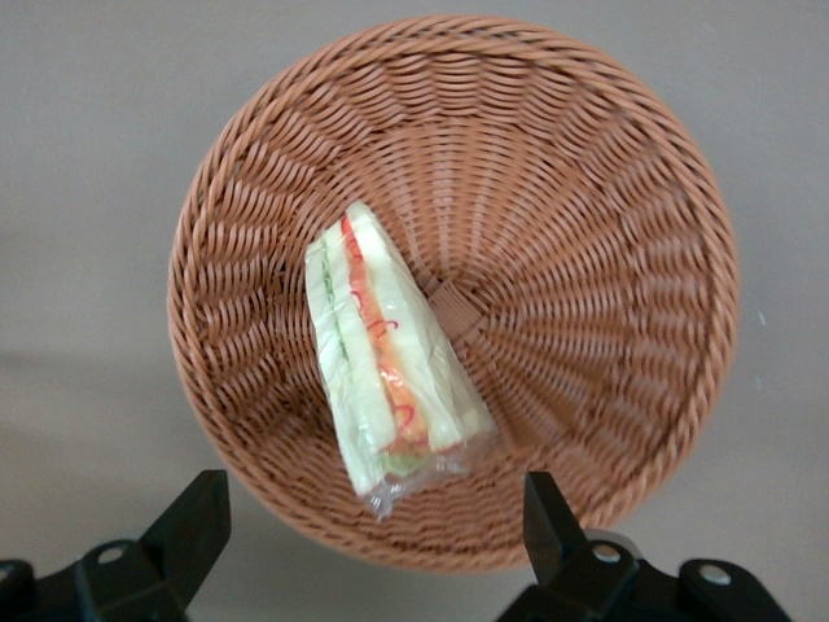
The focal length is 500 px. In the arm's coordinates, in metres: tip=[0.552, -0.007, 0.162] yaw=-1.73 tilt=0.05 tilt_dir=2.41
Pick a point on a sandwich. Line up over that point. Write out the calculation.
Sandwich: pixel (389, 357)
Spot straight below the gripper: (388, 437)
Gap right in the picture ≈ -0.001 m
Gap up in the picture ≈ 0.025 m
Picture right, in the arm's axes = (cos(yaw), sin(yaw)) = (cos(-1.73), sin(-1.73)) = (-0.159, -0.987)
Picture up, in the arm's axes = (-sin(yaw), cos(yaw)) = (0.987, -0.159)
Move = gap right * picture right + gap up * picture up = -0.001 * (-0.159, -0.987) + 0.025 * (0.987, -0.159) = (0.025, -0.003) m
New position = tip + move = (0.552, -0.007) + (0.025, -0.003) = (0.577, -0.010) m
Length of the move = sqrt(0.025^2 + (-0.003)^2) = 0.025 m
Lined up to begin with (within 0.02 m)? 0.025 >= 0.02, so no
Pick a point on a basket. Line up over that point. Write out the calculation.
Basket: pixel (582, 259)
Spot straight below the gripper: (388, 437)
Gap right in the picture ≈ 0.104 m
Gap up in the picture ≈ 0.056 m
Picture right, in the arm's axes = (cos(yaw), sin(yaw)) = (cos(-1.73), sin(-1.73)) = (-0.159, -0.987)
Picture up, in the arm's axes = (-sin(yaw), cos(yaw)) = (0.987, -0.159)
Move = gap right * picture right + gap up * picture up = 0.104 * (-0.159, -0.987) + 0.056 * (0.987, -0.159) = (0.039, -0.112) m
New position = tip + move = (0.552, -0.007) + (0.039, -0.112) = (0.591, -0.119) m
Length of the move = sqrt(0.039^2 + (-0.112)^2) = 0.119 m
Lined up to begin with (within 0.02 m)? 0.119 >= 0.02, so no
